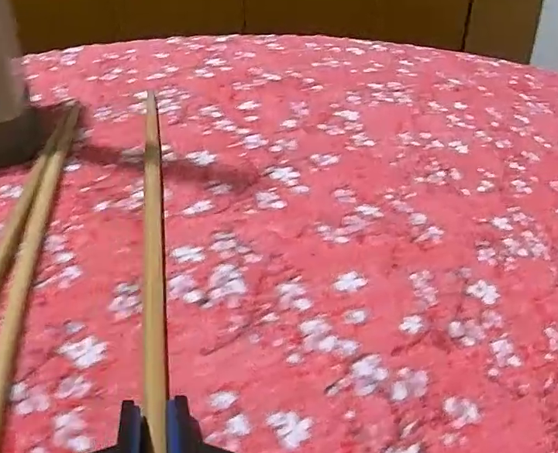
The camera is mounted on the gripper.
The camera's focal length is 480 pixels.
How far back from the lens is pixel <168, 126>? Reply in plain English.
Depth: 23.8 cm.
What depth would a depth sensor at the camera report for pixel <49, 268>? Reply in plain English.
I'd estimate 15.9 cm.
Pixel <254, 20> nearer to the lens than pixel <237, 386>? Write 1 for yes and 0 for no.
0
